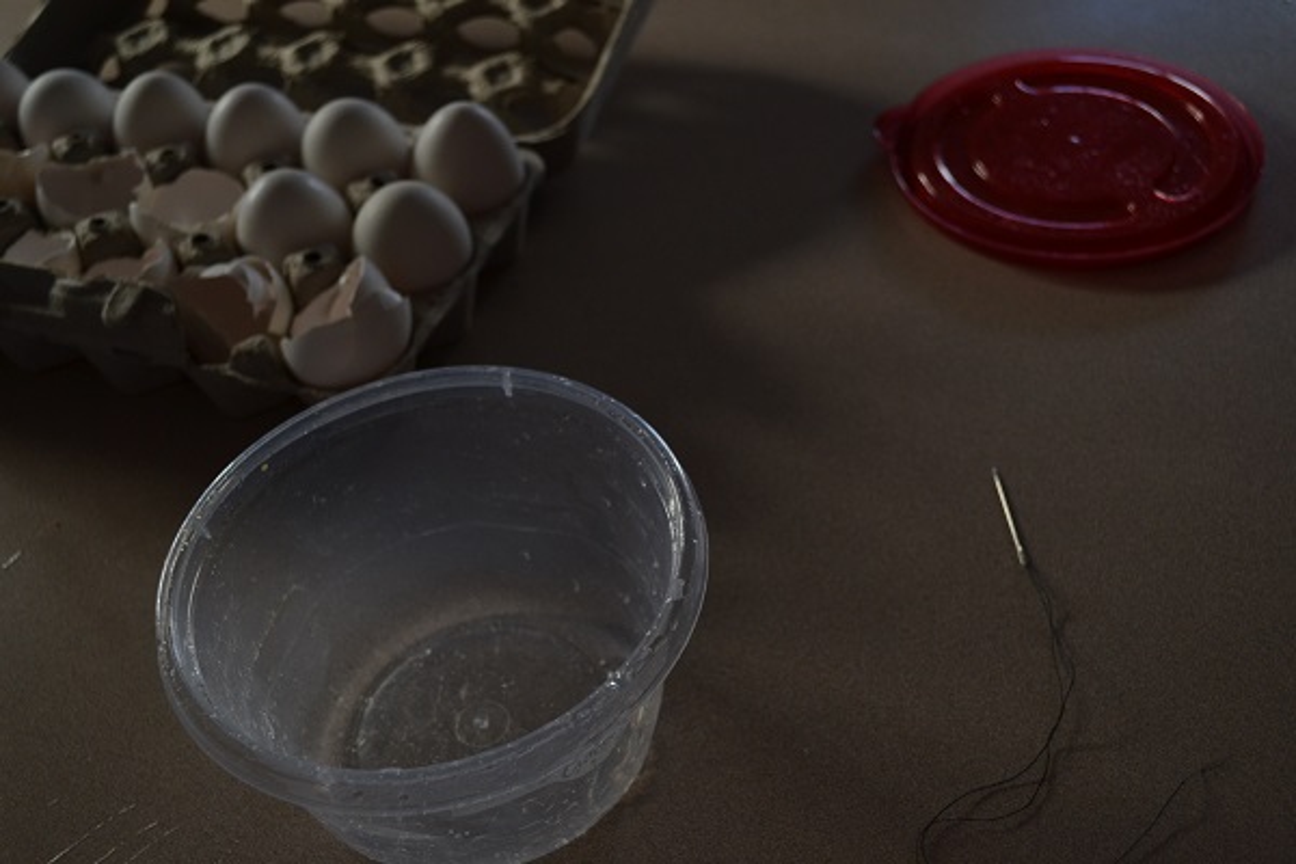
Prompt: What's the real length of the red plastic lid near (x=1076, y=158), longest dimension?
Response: Physically, the red plastic lid near (x=1076, y=158) is about 5.6 inches in length.

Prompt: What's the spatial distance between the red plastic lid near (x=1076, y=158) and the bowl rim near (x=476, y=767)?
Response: In the real scene, the red plastic lid near (x=1076, y=158) and the bowl rim near (x=476, y=767) are separated by 14.7 inches, point to point.

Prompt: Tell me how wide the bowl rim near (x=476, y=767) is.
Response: Measured across, the bowl rim near (x=476, y=767) comes to 6.0 inches.

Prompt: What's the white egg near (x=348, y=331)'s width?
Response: Width-wise, the white egg near (x=348, y=331) comes in at 1.7 inches.

